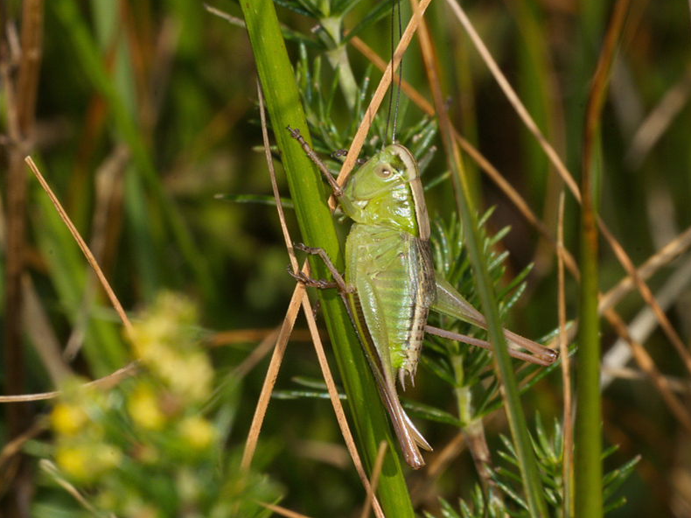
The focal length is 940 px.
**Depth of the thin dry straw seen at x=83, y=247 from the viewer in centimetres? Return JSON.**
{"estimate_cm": 6.5}

